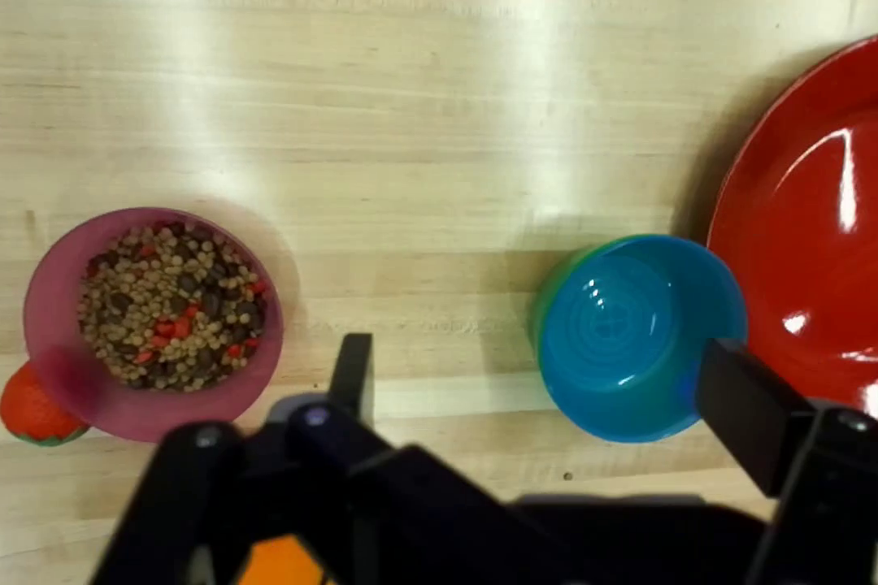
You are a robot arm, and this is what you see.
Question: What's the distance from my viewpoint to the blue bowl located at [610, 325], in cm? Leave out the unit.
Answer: 36.4

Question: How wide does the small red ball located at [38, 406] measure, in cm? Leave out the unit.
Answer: 2.5

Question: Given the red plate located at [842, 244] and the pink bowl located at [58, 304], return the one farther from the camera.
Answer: red plate

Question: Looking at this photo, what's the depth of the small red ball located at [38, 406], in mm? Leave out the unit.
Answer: 296

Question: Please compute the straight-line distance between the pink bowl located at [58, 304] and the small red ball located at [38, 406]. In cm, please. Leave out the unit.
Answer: 5.2

